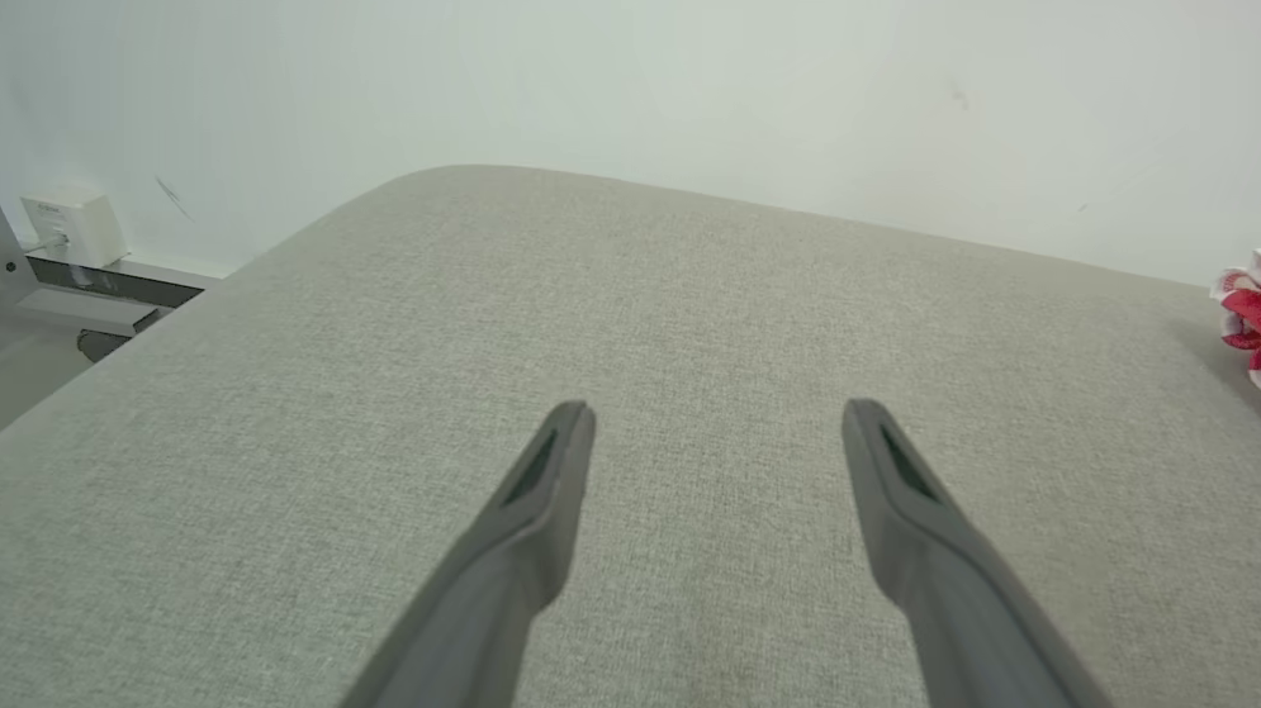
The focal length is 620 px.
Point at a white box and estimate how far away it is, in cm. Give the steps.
Position in the image: (69, 212)
Opposite edges: (61, 188), (89, 265)
Span in the image = sqrt((89 - 61)^2 + (265 - 188)^2) = 82 px
Actual span ≈ 10.4 cm
Depth = focal length * actual span / span in the image = 620 * 10.4 / 82 = 78.6 cm
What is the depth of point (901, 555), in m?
0.079
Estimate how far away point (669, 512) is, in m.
0.216
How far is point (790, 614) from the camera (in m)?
0.193
